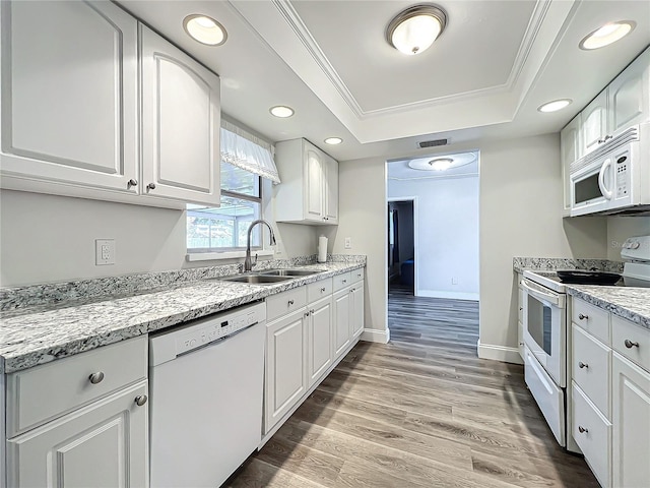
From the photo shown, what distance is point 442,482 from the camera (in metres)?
1.35

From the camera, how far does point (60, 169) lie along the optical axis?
991 mm

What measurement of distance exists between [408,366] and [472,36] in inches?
102

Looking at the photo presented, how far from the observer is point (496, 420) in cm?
181

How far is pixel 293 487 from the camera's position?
1319 mm

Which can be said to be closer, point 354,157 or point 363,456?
point 363,456

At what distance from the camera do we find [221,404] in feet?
3.93

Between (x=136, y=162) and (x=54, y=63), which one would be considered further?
(x=136, y=162)

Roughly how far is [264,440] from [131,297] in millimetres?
1069

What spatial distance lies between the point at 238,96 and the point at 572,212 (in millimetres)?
2700

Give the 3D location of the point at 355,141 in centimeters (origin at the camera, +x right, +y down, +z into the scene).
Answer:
(31, -103, 278)

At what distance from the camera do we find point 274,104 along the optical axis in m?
1.96

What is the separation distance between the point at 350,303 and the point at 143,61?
93.6 inches

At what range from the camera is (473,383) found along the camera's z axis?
229cm

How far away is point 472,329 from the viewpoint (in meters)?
3.62

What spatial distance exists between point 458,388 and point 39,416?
2455mm

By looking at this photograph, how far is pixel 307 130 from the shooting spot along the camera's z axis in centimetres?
248

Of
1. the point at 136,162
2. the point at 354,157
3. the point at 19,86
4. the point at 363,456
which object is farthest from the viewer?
the point at 354,157

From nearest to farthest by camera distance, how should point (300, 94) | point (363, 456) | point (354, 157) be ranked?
1. point (363, 456)
2. point (300, 94)
3. point (354, 157)

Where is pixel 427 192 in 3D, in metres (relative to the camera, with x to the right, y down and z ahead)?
(2.09, -1.05, 5.66)

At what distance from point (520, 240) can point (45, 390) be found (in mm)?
3331

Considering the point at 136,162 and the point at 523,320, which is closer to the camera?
the point at 136,162

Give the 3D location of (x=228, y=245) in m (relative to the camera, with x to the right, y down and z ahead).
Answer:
(-0.80, 0.01, 2.28)
